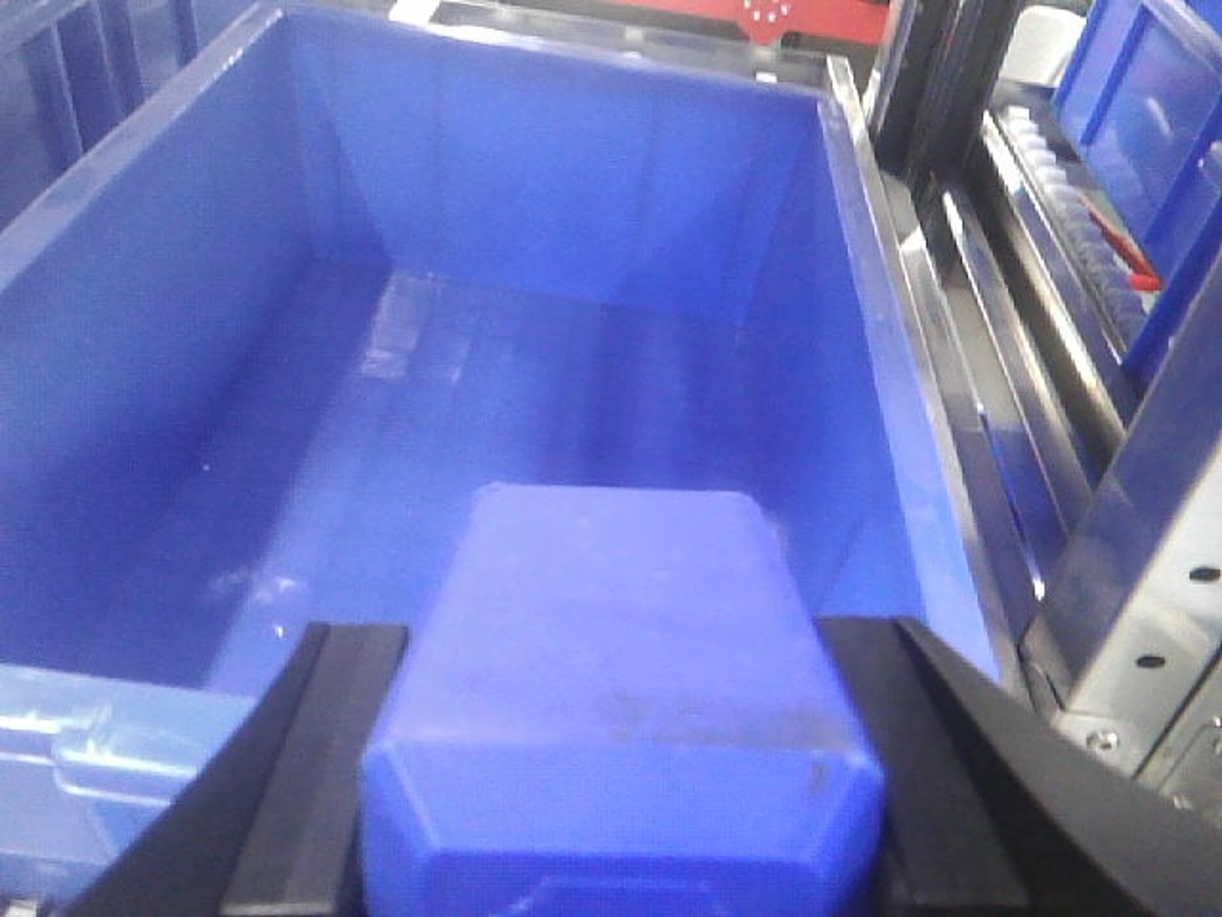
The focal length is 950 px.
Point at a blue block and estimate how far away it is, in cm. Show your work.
Location: (617, 734)
Endpoints: (388, 701), (846, 701)
Apparent size = 846 − 388 = 458 px
True size ≈ 3.7 cm
Distance from the camera = focal length × true size ÷ apparent size = 950 × 3.7 ÷ 458 = 7.7 cm
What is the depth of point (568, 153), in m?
0.61
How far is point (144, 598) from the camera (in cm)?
44.2
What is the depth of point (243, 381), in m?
0.56
